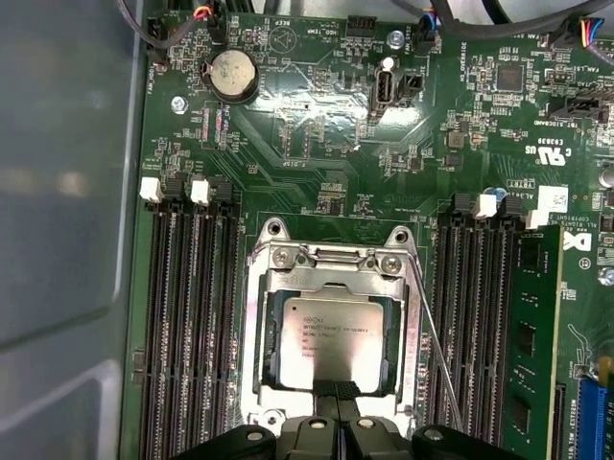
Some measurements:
- How far is the thin locking lever at x=447, y=377 from where the picture was taken in centimeters? Just the number.
= 16.4
- How much is the distance from the cpu cover at x=253, y=325 to the thin locking lever at x=447, y=377 in centimeters? Just the number.
= 8.7
- Estimate the distance from the camera to the point at x=121, y=363. Use centimeters. Just the number.
= 16.7
- Report the depth value at the point at x=520, y=257. Use centimeters. Just the number.
= 15.7
- does the cpu cover at x=253, y=325 sit closer to the lens than the point at x=83, y=15 does
Return a boolean.
= False
